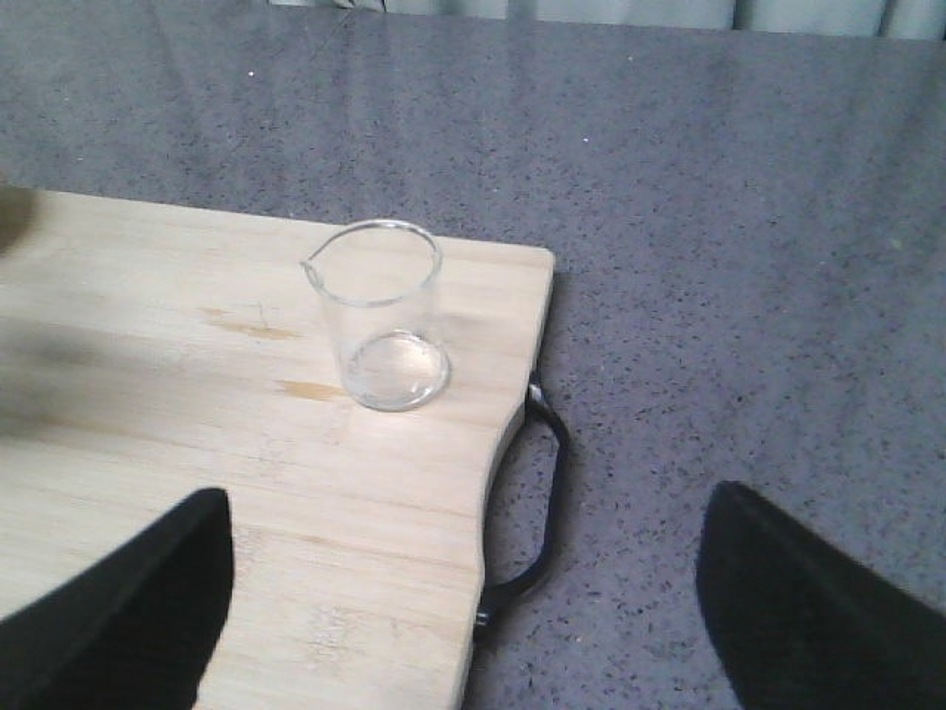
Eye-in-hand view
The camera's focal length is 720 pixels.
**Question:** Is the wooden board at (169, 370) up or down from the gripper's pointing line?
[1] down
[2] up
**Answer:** 1

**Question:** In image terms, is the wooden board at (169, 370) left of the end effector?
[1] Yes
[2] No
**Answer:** 1

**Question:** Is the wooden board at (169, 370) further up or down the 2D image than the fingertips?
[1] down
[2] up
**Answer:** 2

